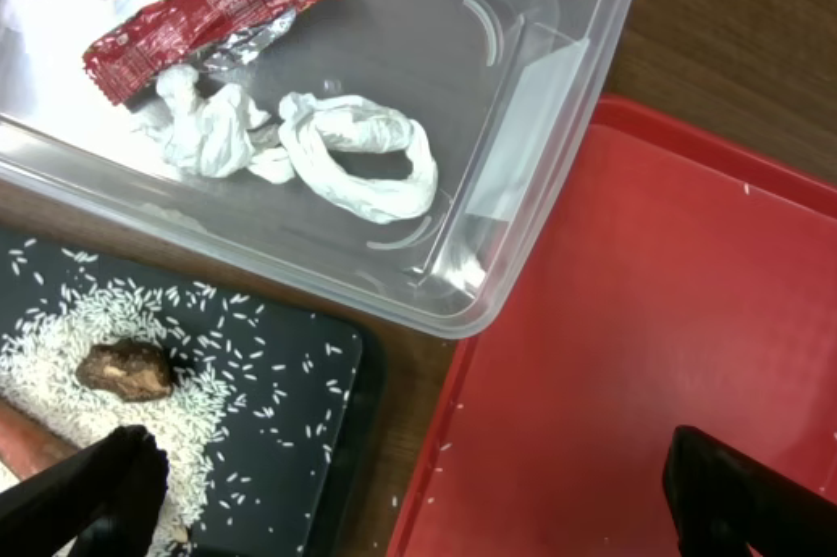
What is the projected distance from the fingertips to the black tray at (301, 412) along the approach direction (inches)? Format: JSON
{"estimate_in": 6.3}
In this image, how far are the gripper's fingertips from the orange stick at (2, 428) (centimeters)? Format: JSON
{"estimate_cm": 26.5}
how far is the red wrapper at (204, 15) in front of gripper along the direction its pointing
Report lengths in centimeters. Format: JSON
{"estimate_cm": 20.9}
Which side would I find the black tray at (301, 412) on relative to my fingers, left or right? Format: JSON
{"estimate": "left"}
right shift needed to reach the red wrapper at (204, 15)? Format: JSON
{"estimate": false}
